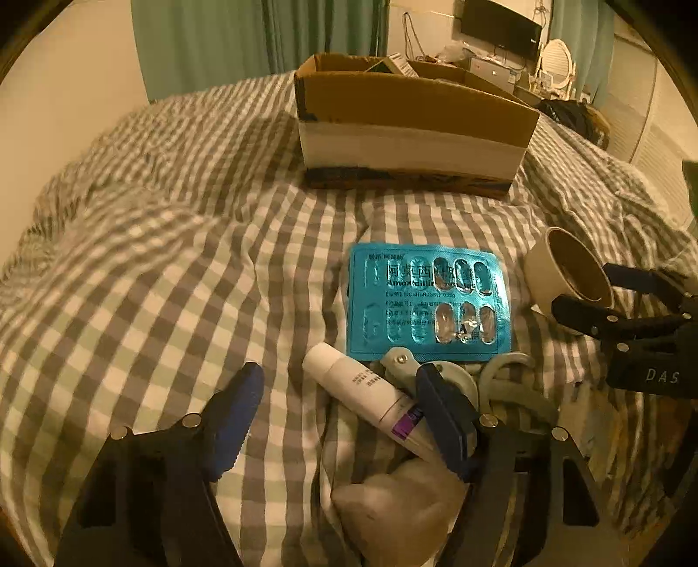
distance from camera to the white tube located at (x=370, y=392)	115 millimeters
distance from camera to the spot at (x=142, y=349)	86 millimeters
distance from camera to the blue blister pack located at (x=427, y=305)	141 millimeters
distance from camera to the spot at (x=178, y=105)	418 millimeters
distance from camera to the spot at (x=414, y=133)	181 millimeters
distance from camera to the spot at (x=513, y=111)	151 millimeters
